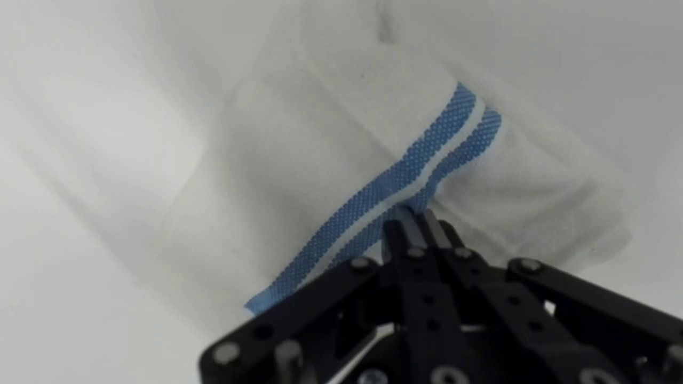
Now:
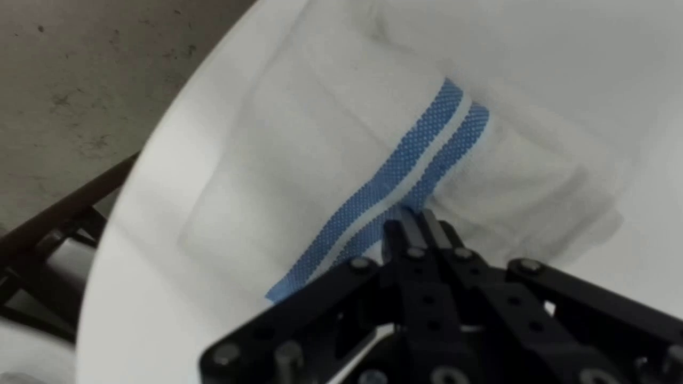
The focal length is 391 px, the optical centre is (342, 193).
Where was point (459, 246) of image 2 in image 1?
on the gripper
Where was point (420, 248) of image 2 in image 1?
on the gripper
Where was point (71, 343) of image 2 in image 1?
out of view
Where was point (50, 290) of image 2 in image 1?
out of view
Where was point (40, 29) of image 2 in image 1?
out of view
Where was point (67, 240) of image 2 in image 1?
out of view
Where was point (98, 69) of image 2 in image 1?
out of view
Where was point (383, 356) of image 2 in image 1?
on the gripper
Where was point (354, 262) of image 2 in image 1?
on the gripper
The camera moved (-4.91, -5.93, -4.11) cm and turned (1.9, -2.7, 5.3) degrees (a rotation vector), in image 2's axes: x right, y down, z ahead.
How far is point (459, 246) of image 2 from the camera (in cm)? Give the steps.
In image 1: it moves with the camera, so can't triangulate
Estimated depth: about 14.3 cm
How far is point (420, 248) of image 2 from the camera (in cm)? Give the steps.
In image 1: it moves with the camera, so can't triangulate
Estimated depth: about 13.4 cm
